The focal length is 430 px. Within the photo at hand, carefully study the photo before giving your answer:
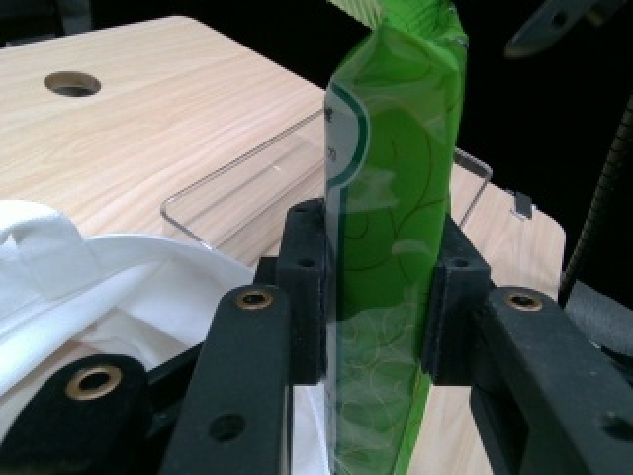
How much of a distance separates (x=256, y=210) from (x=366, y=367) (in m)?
0.300

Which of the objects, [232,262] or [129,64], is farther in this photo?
[129,64]

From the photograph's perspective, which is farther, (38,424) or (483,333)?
(483,333)

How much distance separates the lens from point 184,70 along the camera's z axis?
0.517 m

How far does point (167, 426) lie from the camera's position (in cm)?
6.6

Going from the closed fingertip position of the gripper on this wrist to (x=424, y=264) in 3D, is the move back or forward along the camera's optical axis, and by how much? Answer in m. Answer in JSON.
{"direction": "back", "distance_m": 0.029}

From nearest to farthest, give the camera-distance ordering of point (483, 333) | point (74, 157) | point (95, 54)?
point (483, 333)
point (74, 157)
point (95, 54)

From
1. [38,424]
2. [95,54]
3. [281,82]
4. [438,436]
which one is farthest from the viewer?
[281,82]

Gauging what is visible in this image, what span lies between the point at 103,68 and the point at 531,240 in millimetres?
504

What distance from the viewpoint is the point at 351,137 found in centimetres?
7.3

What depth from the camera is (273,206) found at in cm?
39.3

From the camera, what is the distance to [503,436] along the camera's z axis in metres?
0.069

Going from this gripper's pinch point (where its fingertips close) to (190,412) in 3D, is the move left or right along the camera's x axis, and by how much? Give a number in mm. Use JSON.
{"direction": "left", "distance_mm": 31}

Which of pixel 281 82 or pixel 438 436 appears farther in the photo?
pixel 281 82

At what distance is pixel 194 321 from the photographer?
0.213 m

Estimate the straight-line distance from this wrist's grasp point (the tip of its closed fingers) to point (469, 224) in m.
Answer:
0.373

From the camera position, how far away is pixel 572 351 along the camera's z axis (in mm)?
62

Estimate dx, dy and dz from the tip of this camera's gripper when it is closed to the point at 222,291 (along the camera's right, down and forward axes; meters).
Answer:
(-0.063, 0.026, 0.110)

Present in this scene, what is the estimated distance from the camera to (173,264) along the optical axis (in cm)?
21.3

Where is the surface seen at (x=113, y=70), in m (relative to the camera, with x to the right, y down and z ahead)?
(-0.221, -0.183, 0.477)

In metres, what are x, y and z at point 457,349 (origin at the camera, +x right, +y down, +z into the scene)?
(0.029, 0.023, 0.086)

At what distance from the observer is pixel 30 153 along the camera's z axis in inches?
14.08

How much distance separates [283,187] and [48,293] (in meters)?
0.249

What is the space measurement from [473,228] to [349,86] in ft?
1.363

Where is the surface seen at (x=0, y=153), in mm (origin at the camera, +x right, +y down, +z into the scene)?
(-249, -67, 349)

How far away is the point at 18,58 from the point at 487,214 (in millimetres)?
518
